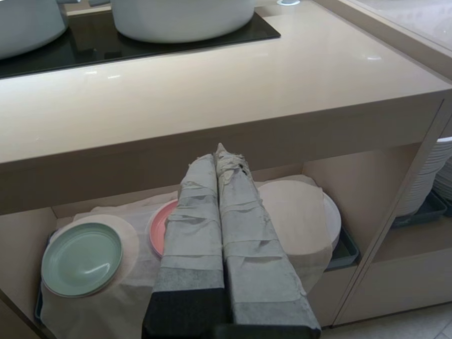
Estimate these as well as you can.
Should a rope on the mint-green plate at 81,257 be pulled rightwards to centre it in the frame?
Yes.

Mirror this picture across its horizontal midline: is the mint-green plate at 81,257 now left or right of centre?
Left.

